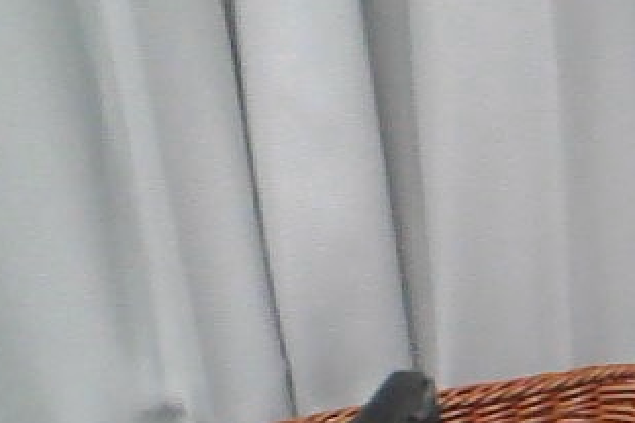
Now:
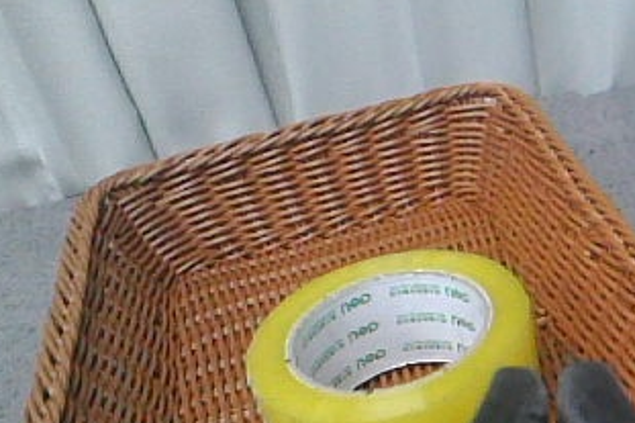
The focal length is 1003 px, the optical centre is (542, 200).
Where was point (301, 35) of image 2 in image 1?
[456, 303]
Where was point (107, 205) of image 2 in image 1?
out of view
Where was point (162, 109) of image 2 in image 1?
[311, 367]
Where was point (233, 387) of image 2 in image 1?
out of view
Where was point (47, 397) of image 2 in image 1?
out of view
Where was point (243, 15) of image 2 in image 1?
[404, 280]
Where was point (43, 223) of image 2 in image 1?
out of view
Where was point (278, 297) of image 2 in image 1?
out of view
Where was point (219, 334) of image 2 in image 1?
out of view
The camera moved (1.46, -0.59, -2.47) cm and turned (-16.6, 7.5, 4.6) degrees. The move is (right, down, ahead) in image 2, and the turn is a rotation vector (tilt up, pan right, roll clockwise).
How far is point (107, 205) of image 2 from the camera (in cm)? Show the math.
Same point in image 1: out of view, so can't triangulate
Depth by eye ~ 52.2 cm
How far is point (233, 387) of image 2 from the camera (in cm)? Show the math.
Same point in image 1: out of view, so can't triangulate
Depth by eye ~ 45.7 cm
